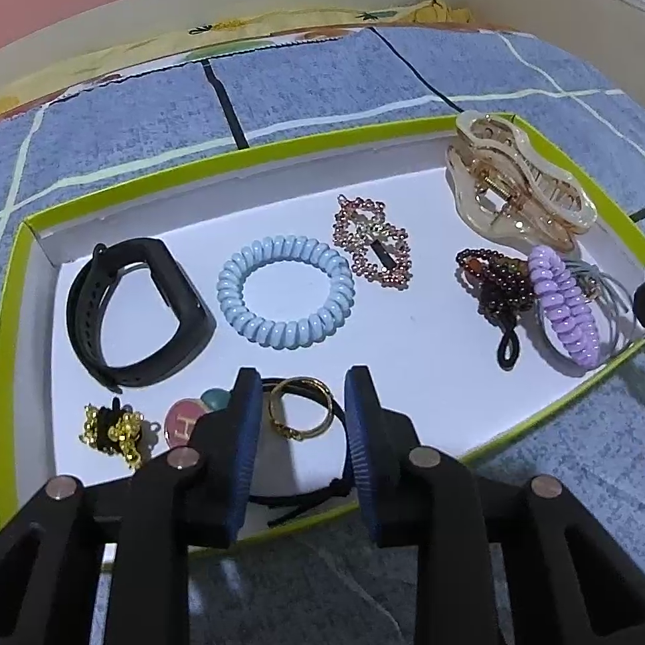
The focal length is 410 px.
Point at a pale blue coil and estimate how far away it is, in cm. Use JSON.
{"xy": [272, 334], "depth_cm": 15.3}
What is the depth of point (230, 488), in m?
0.071
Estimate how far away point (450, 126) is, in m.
0.204
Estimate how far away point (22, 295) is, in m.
0.144
